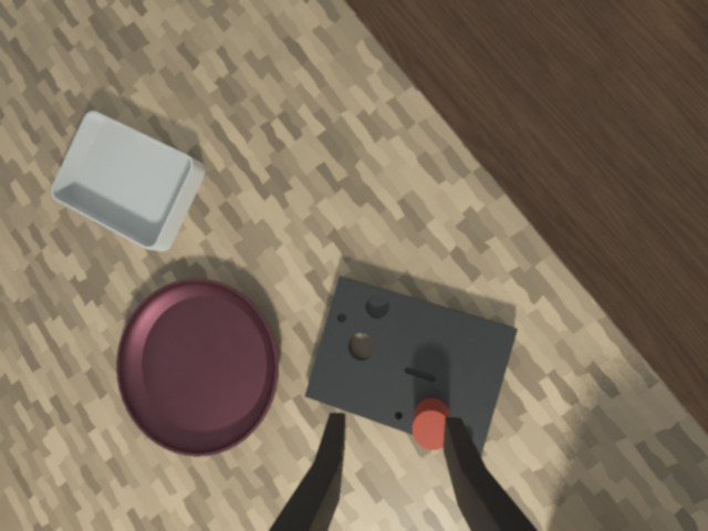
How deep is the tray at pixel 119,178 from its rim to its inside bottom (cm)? 2.3 cm.
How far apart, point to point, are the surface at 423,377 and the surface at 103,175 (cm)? 42.0 cm.
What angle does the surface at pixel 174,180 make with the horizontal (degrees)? 0 deg.
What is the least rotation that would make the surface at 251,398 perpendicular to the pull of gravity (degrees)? 2 deg.
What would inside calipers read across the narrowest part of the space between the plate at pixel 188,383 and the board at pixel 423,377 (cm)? 2.9 cm.
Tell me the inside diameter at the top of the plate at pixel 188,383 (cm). 17.5 cm.
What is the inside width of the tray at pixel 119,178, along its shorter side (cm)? 10.4 cm.
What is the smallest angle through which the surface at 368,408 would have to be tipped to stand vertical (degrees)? 90 deg.
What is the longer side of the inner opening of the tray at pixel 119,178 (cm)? 14.3 cm.
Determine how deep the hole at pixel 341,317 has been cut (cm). 0.6 cm.
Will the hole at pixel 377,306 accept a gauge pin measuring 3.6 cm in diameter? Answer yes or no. No.
